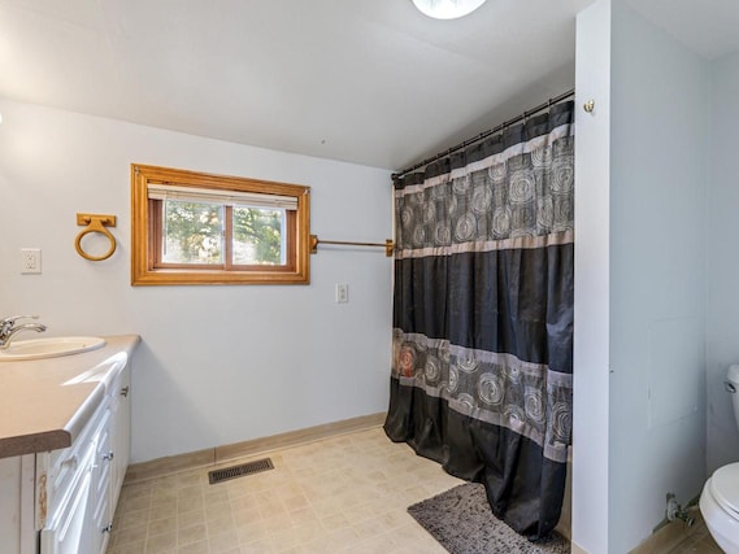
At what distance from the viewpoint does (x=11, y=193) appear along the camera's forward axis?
1.71m

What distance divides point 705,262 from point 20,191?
335 centimetres

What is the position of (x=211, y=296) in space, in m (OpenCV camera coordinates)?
(-0.99, 0.12, 2.14)

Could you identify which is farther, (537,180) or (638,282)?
(537,180)

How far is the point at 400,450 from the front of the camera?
89.9 inches

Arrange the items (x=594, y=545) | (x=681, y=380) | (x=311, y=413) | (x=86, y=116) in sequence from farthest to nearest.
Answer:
1. (x=311, y=413)
2. (x=86, y=116)
3. (x=681, y=380)
4. (x=594, y=545)

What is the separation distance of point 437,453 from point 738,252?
6.14 feet

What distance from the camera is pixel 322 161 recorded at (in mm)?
2467

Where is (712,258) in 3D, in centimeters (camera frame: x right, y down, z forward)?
(162, -9, 158)

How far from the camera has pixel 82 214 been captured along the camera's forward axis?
183 cm

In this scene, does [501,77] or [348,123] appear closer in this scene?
[501,77]

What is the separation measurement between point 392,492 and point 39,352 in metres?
1.84

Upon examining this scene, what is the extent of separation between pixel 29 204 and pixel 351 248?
178 cm

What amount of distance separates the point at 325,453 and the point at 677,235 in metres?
2.25

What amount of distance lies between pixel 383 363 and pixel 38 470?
2147 millimetres

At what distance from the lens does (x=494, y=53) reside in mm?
1357

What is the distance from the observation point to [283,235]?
96.1 inches

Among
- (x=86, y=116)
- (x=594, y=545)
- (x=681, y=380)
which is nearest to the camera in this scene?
(x=594, y=545)

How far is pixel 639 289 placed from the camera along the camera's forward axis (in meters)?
1.28

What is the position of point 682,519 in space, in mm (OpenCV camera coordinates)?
(1293, 1003, 1382)

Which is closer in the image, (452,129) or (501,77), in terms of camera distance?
(501,77)

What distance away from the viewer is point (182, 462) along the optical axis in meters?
2.04

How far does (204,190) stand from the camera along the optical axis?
83.9 inches
